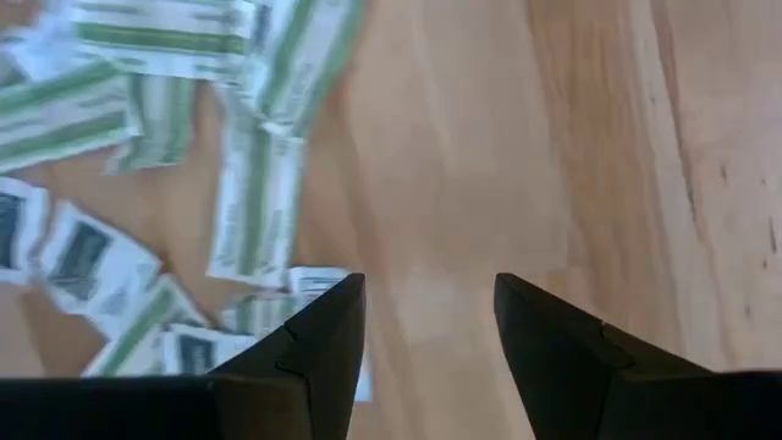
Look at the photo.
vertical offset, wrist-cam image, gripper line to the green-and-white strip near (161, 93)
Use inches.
up: 1.9 inches
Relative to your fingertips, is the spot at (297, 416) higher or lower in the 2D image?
lower
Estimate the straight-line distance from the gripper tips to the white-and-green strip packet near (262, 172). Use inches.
about 3.9 inches
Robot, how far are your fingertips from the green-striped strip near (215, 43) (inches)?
about 5.6 inches
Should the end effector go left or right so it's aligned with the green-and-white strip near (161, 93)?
left
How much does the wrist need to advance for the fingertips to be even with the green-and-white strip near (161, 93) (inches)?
about 3.3 inches
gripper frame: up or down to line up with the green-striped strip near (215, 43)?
up
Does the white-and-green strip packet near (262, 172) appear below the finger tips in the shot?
no
